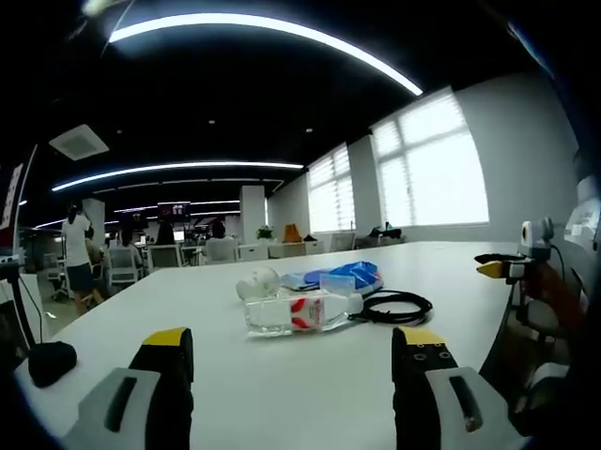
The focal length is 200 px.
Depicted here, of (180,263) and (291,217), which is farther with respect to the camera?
(291,217)

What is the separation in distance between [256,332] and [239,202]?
5.332 meters

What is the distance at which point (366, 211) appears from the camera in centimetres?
321.4

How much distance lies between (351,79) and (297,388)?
322.9 cm

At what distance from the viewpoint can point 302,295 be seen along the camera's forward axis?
0.280m

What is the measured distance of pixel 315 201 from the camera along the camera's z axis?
481.1 cm

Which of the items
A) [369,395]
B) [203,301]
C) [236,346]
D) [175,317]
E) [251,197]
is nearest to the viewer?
[369,395]

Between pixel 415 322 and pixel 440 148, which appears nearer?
pixel 415 322

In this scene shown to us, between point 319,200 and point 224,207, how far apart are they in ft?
8.603

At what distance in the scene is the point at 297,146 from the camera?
4.103 m

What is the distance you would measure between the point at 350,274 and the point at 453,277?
34.0cm

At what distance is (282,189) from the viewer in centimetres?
583.4

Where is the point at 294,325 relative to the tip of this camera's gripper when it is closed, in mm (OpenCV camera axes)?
(0, 75, 138)

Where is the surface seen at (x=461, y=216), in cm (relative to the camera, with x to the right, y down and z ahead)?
(195.5, -25.7, 173.6)

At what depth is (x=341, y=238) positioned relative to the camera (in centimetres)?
297.8

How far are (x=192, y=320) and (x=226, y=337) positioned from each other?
0.106 metres

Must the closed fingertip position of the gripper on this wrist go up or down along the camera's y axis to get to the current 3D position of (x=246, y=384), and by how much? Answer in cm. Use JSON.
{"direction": "down", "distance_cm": 9.9}

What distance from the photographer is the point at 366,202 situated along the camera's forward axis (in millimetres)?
3211

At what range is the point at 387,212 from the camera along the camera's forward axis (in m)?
2.871

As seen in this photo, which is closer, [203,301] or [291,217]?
[203,301]

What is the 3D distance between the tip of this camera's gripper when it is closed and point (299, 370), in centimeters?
11.2

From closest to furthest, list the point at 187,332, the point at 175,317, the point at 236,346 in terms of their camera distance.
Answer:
1. the point at 187,332
2. the point at 236,346
3. the point at 175,317

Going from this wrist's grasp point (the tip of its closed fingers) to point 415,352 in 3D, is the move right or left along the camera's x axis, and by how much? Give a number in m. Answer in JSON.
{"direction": "right", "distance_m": 0.058}

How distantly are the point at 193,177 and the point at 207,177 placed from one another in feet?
1.215

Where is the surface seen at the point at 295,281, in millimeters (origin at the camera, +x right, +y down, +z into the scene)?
(-3, 121, 537)

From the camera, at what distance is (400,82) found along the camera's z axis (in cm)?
165.1

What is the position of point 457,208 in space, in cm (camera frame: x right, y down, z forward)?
(193.4, -35.0, 177.8)
